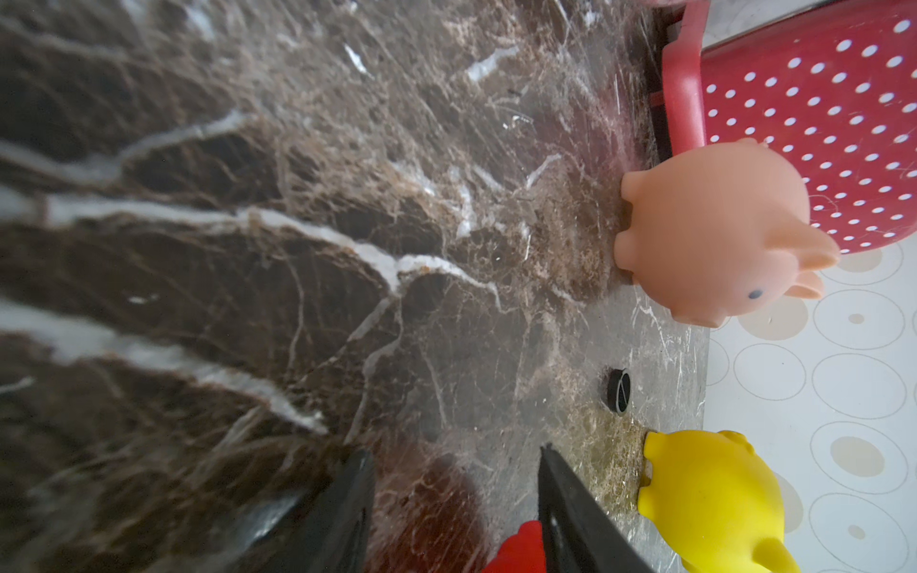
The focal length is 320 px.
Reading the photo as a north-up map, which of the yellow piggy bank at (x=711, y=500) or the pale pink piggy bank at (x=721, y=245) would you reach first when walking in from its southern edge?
the yellow piggy bank
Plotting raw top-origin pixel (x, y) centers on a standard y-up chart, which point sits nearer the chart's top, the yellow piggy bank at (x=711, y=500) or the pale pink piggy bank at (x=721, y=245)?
the yellow piggy bank
